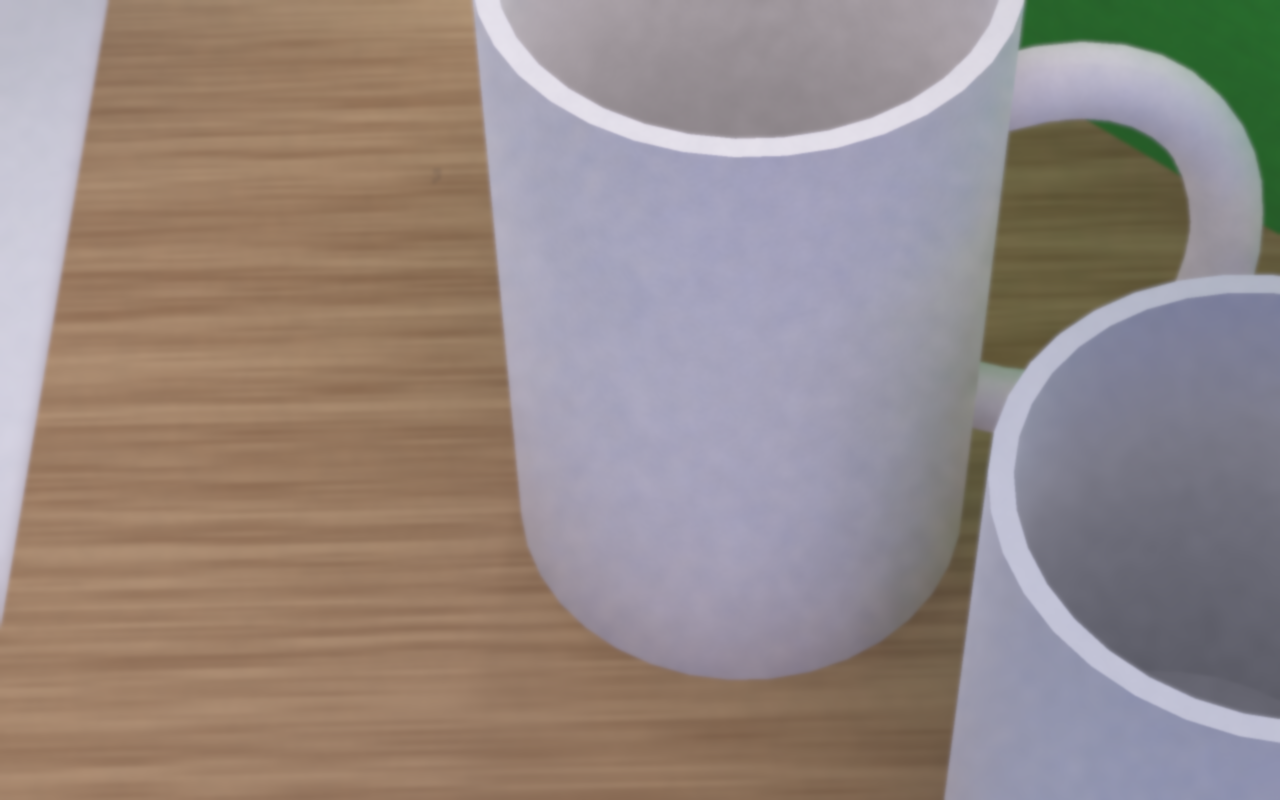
Depth to the point at (1064, 31), please.
(a) 0.461 m
(b) 0.295 m
a
Depth to the point at (419, 415), please.
(a) 0.689 m
(b) 1.102 m
(c) 0.431 m
(d) 0.270 m
c
Depth to the mug at (778, 295), please.
(a) 0.329 m
(b) 0.208 m
a
Depth to the point at (93, 23), please.
(a) 0.226 m
(b) 0.494 m
(c) 0.730 m
(d) 0.334 m
b
Depth to the point at (411, 125), please.
(a) 0.680 m
(b) 0.473 m
(c) 0.977 m
b
Depth to the point at (555, 69), please.
(a) 0.189 m
(b) 0.372 m
b
Would you say the point at (1254, 734) lies more than 0.6 m from where the camera is?
(a) Yes
(b) No
b
What's the camera's distance to the point at (590, 220)?
(a) 1.426 m
(b) 0.157 m
(c) 0.684 m
(d) 0.328 m
d
